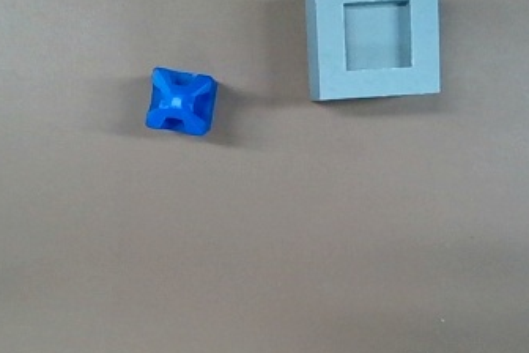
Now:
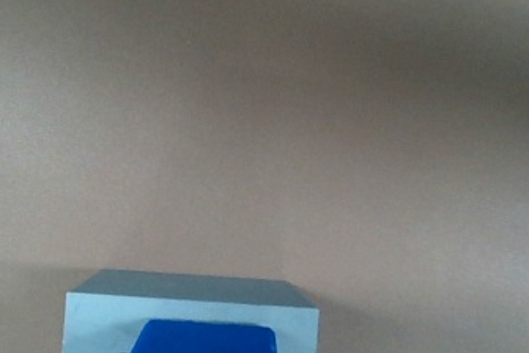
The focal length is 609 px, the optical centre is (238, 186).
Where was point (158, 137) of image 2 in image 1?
out of view
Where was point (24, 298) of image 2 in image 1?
[265, 17]
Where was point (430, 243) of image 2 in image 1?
out of view
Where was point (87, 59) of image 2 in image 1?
out of view
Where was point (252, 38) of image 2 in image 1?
out of view
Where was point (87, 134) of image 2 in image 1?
out of view
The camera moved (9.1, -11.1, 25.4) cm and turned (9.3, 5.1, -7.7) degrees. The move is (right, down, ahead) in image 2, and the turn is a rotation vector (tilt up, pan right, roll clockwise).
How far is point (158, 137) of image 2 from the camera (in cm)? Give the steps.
In image 1: out of view, so can't triangulate
Estimated depth ≈ 29.5 cm
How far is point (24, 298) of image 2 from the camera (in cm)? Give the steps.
In image 1: (265, 17)
Lens distortion: small
Corrected for the turn = (265, 17) rotated by (-9.3, -5.1, 7.7) degrees = (226, 121)
Parallax in x = 226 − 24 = 202 px
Pixels from centre = 226 − 238 = -12 px
Depth = (focal length × move right − pixels from centre × move ahead) ÷ parallax = (609 × 9.1 − (-12) × 25.4) ÷ 202 = (5541.9 − (-304.8)) ÷ 202 = 5846.7 ÷ 202 = 28.9 cm
